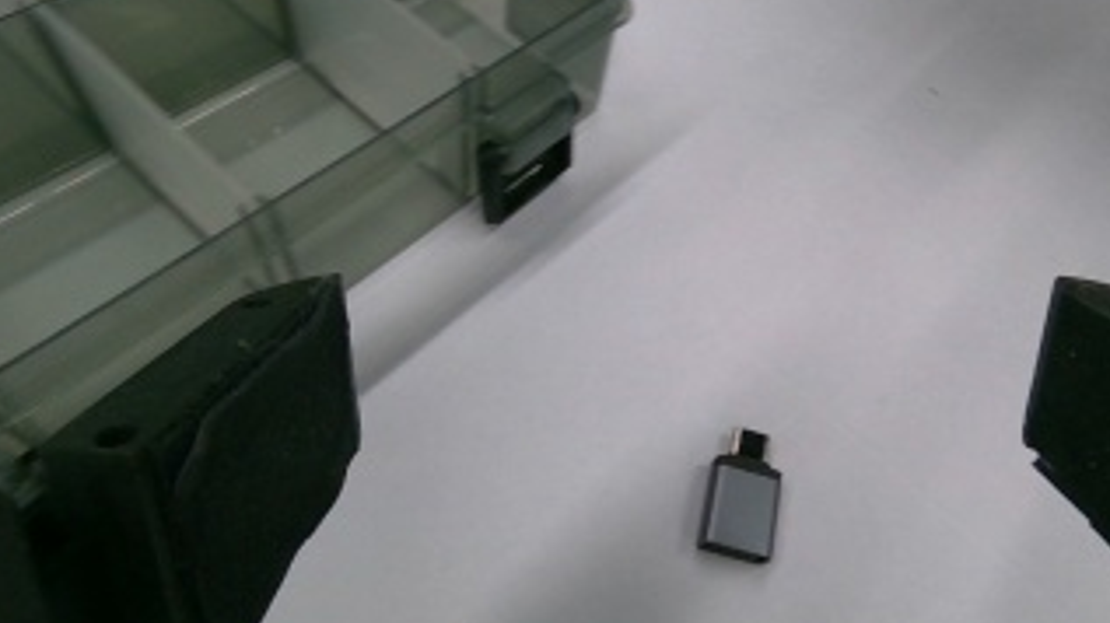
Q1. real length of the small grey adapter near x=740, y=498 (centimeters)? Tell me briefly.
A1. 2.6 centimeters, roughly.

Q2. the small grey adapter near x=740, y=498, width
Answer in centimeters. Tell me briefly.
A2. 1.5 centimeters, roughly.

